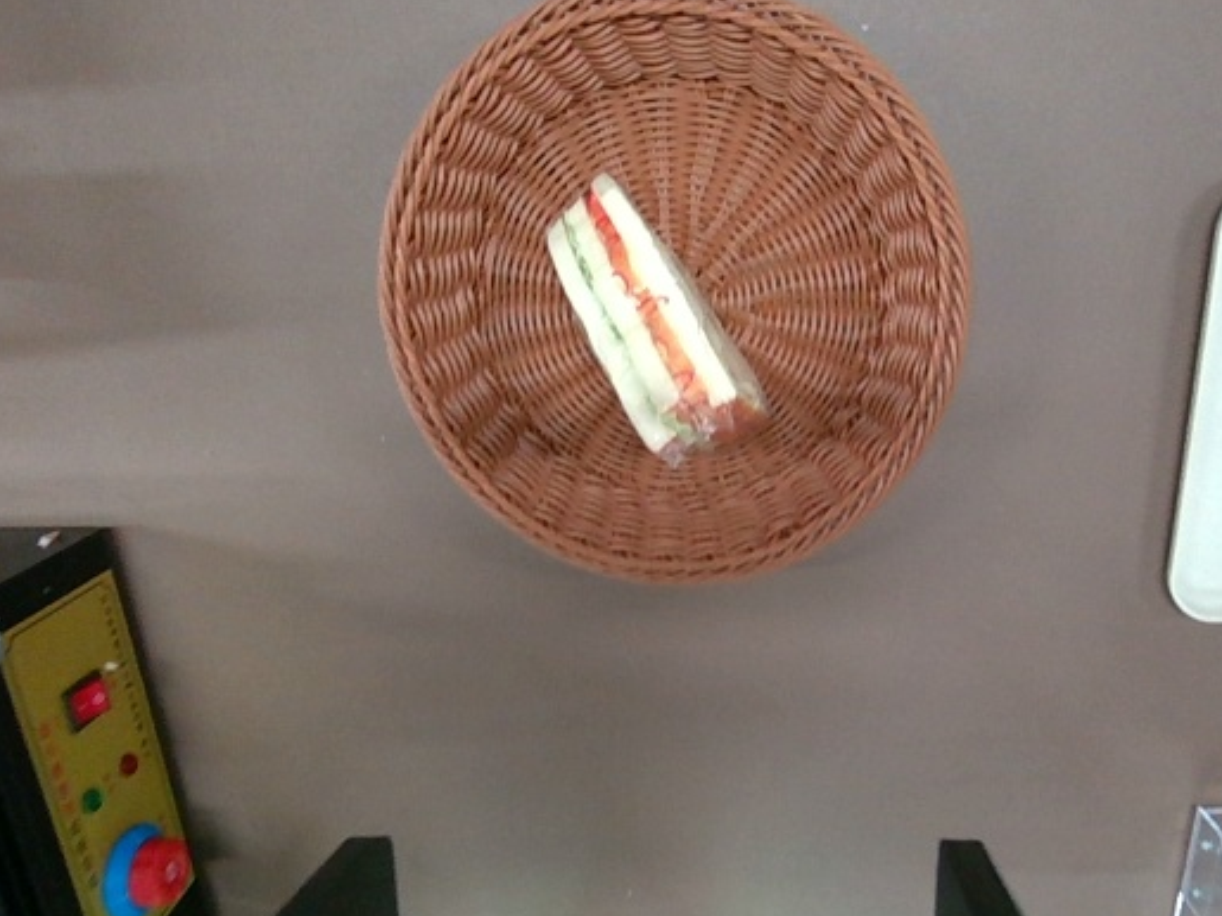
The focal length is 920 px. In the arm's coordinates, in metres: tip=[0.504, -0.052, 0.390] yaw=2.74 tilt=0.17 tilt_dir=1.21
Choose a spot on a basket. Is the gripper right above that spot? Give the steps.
Basket: pixel (769, 148)
Going straight down, the gripper lands at: (710, 422)
Error right in the picture ≈ 0.034 m
Error up in the picture ≈ 0.145 m
Picture right, in the arm's axes = (cos(yaw), sin(yaw)) = (cos(2.74), sin(2.74)) = (-0.920, 0.391)
Picture up, in the arm's axes = (-sin(yaw), cos(yaw)) = (-0.391, -0.920)
Move = error right × picture right + error up × picture up = 0.034 × (-0.920, 0.391) + 0.145 × (-0.391, -0.920) = (-0.088, -0.120) m
Target = tip + move = (0.504, -0.052) + (-0.088, -0.120) = (0.416, -0.172) m
Distance to move = √((-0.088)² + (-0.120)²) = 0.149 m
Lined up (within 0.02 m)? 0.149 ≥ 0.02, so no
